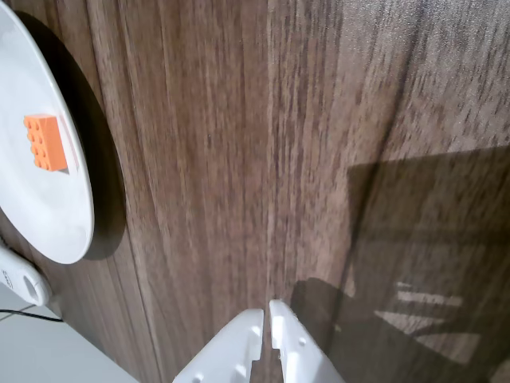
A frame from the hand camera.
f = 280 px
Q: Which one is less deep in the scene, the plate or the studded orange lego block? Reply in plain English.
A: Closer: the studded orange lego block
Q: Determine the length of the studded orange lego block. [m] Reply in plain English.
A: It's about 0.030 meters long.
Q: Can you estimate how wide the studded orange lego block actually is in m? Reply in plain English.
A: Maybe 0.016 meters.
